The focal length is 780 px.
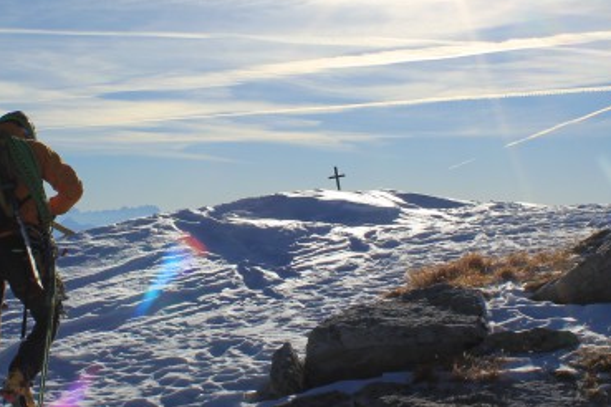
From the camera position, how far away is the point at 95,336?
13937mm

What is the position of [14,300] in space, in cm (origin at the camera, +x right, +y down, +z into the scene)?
(-630, 206, 1705)

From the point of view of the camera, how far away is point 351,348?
8771mm

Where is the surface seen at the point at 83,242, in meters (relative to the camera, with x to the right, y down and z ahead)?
(-6.65, 1.14, 23.48)

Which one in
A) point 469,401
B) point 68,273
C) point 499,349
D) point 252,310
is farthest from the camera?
point 68,273

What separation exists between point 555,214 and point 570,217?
1.24m

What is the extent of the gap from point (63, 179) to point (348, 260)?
11.4 meters

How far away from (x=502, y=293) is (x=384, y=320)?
3134mm

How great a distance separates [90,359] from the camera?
12.3m

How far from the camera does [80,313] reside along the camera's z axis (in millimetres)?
15927

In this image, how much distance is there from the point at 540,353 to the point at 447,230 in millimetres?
13737

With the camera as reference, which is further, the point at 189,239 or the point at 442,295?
the point at 189,239

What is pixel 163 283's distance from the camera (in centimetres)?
1798

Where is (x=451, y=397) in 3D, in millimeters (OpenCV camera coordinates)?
(1388, 1839, 7751)

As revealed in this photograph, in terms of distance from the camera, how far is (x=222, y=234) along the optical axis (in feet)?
77.7

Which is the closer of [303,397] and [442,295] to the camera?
[303,397]

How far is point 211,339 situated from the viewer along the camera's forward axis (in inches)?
504

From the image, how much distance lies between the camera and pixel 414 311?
378 inches

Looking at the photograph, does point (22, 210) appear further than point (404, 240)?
No

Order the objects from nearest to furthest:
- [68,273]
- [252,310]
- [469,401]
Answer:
1. [469,401]
2. [252,310]
3. [68,273]

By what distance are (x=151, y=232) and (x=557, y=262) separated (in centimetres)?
1433

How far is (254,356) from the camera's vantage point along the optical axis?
11553mm

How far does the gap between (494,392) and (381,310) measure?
2.11 metres
